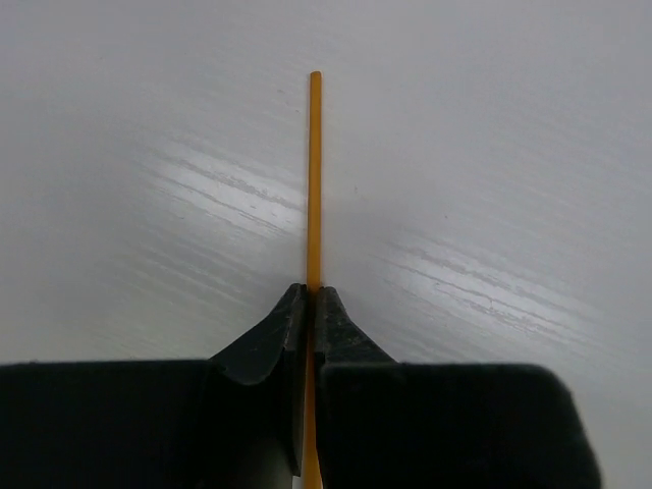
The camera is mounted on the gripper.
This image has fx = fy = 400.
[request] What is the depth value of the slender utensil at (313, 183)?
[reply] 14.9 centimeters.
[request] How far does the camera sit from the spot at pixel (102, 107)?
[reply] 14.6 centimeters.
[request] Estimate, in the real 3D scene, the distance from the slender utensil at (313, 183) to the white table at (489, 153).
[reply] 6.9 centimeters.
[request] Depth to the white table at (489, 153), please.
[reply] 15.3 centimeters.
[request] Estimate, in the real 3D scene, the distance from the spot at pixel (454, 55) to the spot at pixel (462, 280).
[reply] 8.6 centimeters.
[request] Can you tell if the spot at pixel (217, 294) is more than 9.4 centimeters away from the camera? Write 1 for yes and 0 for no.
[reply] 1
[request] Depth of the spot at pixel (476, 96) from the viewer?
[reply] 15.2 centimeters.
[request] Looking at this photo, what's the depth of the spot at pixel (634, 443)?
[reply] 15.6 centimeters.
